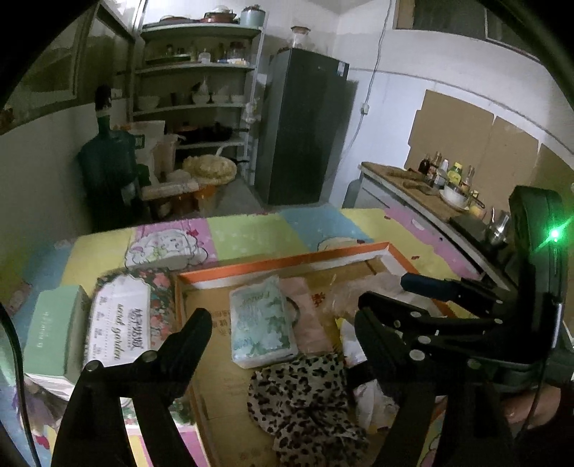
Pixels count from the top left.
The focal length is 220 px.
[request] Farther one, the point at (386, 134) or the point at (410, 117)?
[reply] the point at (386, 134)
[request] Which is closer to where the photo was taken from, the point at (257, 335) or the point at (196, 183)?
[reply] the point at (257, 335)
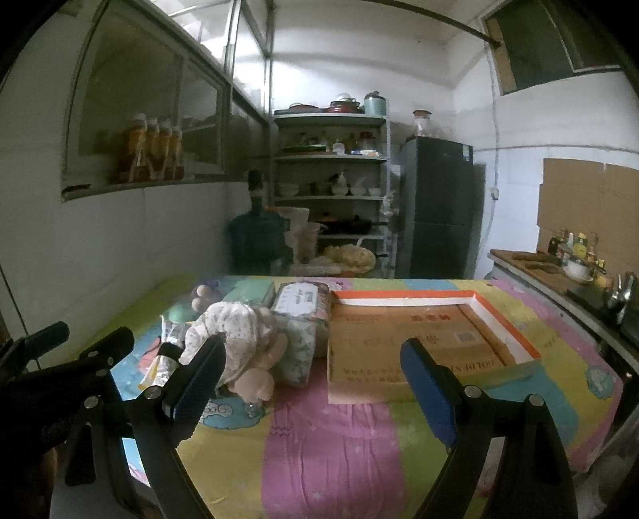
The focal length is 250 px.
[request] Farther one, the point at (199, 110) or the point at (285, 142)?
[reply] the point at (285, 142)
[request] Which is closer to where the photo was taken from, the point at (400, 161) or the point at (341, 260)?
[reply] the point at (341, 260)
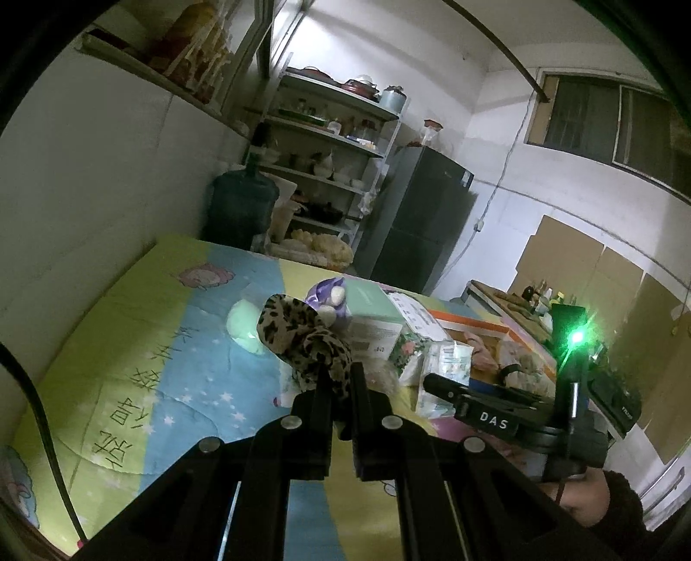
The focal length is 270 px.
[request] Farther one, the point at (292, 176) or the point at (183, 364)?
[reply] the point at (292, 176)
[request] Which is closer to where the photo was taken from, the point at (466, 225) or the point at (242, 256)?
[reply] the point at (242, 256)
